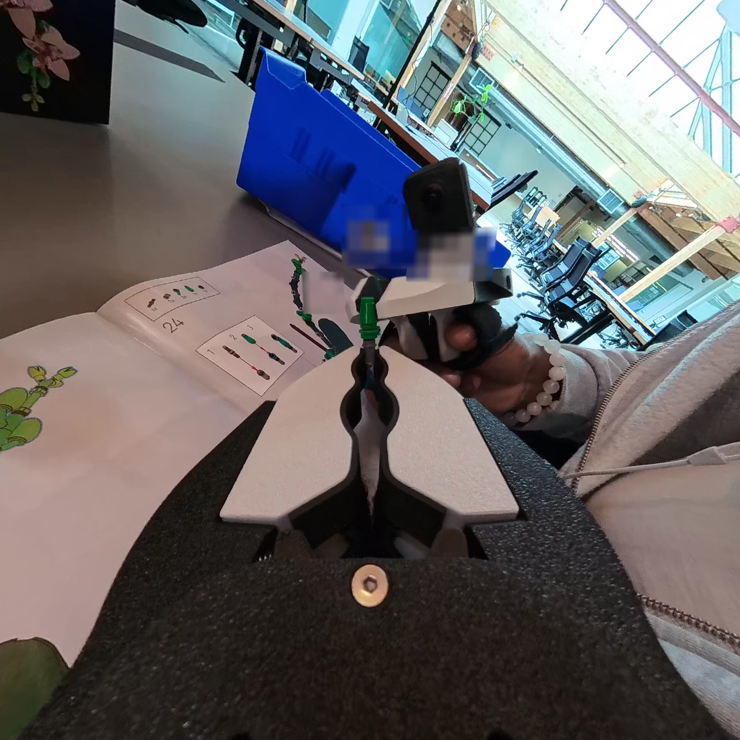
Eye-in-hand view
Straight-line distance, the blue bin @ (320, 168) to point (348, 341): 165 millimetres.
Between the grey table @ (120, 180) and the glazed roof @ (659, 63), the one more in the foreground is the grey table.
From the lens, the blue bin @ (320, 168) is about 282 millimetres away.
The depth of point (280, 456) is 77 millimetres.
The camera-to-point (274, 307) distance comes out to 230 millimetres.
